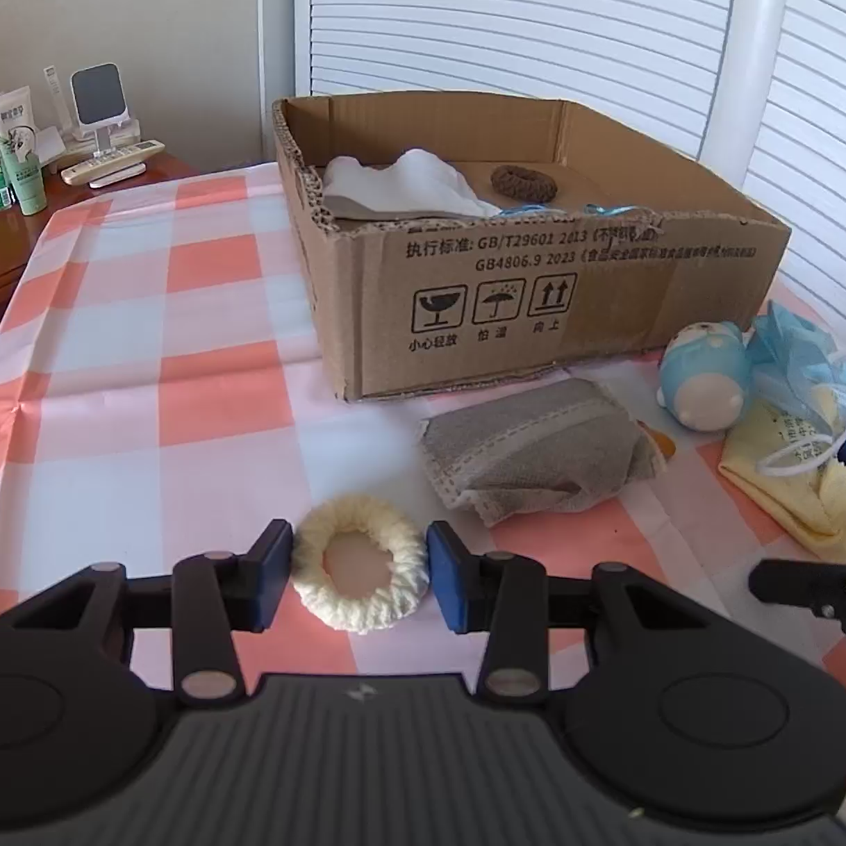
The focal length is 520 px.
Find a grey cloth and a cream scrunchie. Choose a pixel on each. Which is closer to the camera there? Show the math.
Grey cloth: pixel (541, 458), depth ≈ 16.7 cm
Cream scrunchie: pixel (360, 572), depth ≈ 14.2 cm
Compare the depths: 14.2 < 16.7
Closer to the camera: cream scrunchie
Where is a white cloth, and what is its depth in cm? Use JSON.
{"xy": [409, 183], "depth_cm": 30.2}
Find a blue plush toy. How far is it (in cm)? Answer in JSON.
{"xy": [708, 381], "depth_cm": 18.0}
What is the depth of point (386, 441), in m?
0.20
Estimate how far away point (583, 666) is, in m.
0.13
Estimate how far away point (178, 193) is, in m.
0.36
